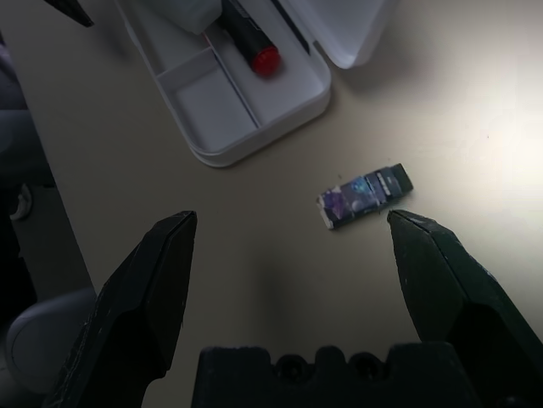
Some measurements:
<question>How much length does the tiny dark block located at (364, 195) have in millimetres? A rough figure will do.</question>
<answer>45 mm</answer>
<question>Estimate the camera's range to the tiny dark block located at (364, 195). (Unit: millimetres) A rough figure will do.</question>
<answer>159 mm</answer>
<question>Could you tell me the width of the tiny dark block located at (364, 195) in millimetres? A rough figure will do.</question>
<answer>18 mm</answer>
